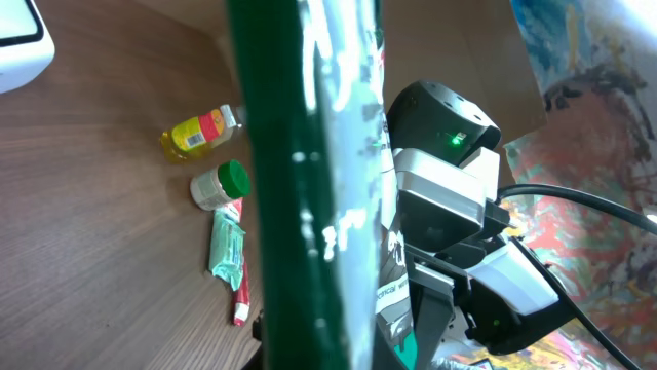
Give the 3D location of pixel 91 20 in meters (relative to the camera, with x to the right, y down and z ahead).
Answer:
(-0.345, -0.241, 0.479)

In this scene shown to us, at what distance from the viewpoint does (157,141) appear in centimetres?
51.8

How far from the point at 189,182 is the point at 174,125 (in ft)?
0.348

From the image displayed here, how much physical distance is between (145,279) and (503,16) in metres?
1.001

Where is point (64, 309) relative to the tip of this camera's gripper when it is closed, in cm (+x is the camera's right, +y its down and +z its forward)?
(-24.1, 7.9, 20.5)

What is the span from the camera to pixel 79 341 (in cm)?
30.3

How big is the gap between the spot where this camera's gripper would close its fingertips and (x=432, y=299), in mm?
115

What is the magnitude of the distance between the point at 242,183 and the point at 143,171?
0.506 feet

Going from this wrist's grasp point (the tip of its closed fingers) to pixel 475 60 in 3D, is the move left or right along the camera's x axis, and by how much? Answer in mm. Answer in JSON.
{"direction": "right", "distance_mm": 401}

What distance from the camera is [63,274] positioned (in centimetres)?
31.1

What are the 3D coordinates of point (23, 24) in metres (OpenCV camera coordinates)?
(-0.272, -0.144, 0.294)

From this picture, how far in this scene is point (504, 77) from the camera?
914mm

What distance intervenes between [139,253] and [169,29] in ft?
1.688

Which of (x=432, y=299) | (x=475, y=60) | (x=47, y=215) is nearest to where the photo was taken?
(x=432, y=299)

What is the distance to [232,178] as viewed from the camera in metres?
0.543

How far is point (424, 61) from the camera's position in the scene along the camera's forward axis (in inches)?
35.94

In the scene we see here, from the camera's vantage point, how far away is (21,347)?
26.2cm

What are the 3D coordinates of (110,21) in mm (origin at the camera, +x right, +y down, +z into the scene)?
(-345, -259, 518)

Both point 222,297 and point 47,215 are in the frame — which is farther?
point 222,297

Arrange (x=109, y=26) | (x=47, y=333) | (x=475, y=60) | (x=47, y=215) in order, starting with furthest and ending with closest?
1. (x=475, y=60)
2. (x=109, y=26)
3. (x=47, y=215)
4. (x=47, y=333)

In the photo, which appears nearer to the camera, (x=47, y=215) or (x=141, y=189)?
(x=47, y=215)

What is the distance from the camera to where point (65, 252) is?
1.051 feet

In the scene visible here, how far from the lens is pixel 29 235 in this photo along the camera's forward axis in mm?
296

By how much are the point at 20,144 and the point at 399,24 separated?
850 mm

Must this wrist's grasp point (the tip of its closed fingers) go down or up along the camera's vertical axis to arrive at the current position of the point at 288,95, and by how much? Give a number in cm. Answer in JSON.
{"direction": "up", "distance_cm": 4.8}

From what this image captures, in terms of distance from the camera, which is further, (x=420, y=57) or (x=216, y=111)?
(x=420, y=57)

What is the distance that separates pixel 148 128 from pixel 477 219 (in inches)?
20.10
